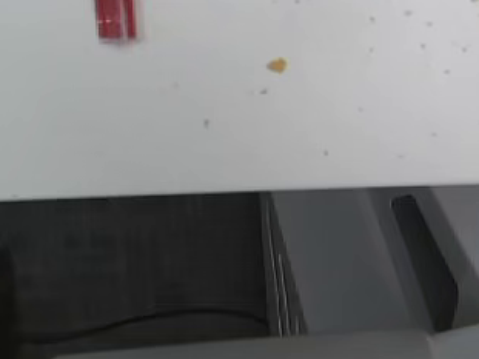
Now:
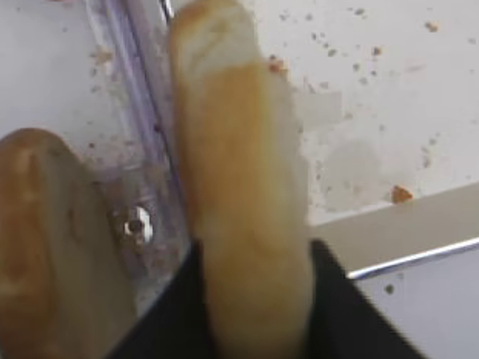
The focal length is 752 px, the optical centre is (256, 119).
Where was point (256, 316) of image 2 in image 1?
moved
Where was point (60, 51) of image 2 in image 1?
out of view
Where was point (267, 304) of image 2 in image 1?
moved
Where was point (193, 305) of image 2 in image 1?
on the gripper
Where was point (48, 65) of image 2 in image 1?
out of view
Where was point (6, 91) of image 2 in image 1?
out of view
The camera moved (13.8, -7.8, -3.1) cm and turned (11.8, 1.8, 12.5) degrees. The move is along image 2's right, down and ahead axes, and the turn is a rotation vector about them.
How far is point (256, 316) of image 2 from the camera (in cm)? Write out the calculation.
Match in image 1: it moved, so can't triangulate
Estimated depth ~ 8.8 cm
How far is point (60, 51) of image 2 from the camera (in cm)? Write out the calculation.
Match in image 1: out of view, so can't triangulate
Estimated depth ~ 22.4 cm
